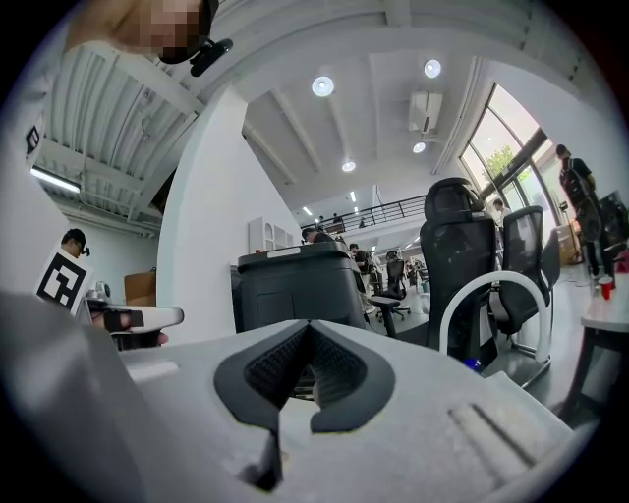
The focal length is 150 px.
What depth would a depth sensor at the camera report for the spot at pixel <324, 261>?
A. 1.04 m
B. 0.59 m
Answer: B
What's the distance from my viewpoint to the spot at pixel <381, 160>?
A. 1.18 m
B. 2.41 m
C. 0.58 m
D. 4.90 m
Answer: D
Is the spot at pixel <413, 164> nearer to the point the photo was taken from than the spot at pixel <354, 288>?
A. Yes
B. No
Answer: B
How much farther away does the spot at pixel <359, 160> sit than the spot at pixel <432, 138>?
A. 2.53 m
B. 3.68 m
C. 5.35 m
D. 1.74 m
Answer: D
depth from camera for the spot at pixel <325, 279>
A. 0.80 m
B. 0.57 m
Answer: B
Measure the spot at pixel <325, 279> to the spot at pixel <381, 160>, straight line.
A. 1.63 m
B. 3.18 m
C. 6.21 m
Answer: C
